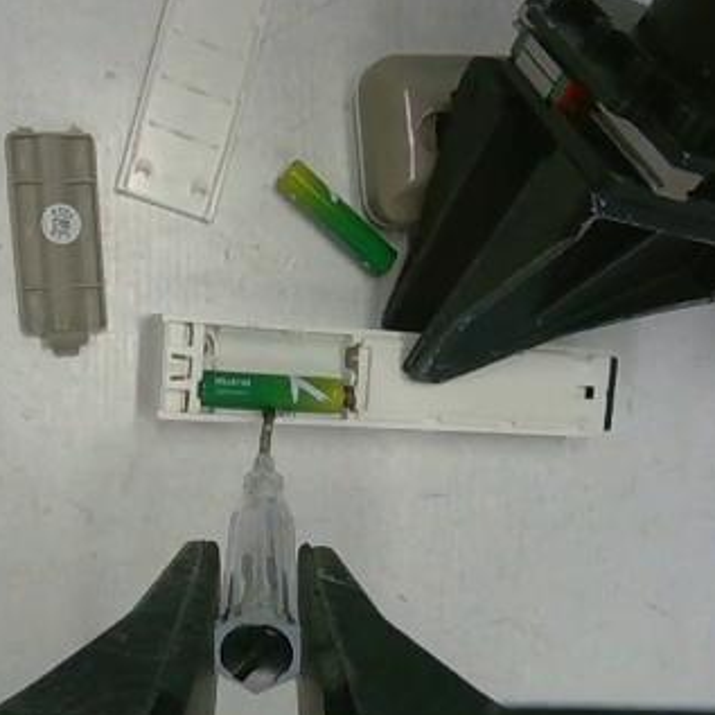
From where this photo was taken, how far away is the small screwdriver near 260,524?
Depth: 14.4cm.
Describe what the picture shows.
A gripper holds a clear-handled screwdriver against a green and yellow battery in the open compartment of a white device, while another dark gripper rests on the device and a loose battery and covers lie nearby.
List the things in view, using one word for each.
batteries, screwdriver, remote, covers, grippers, table
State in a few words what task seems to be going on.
Prying batteries out of a device
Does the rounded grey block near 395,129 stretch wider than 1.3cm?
yes
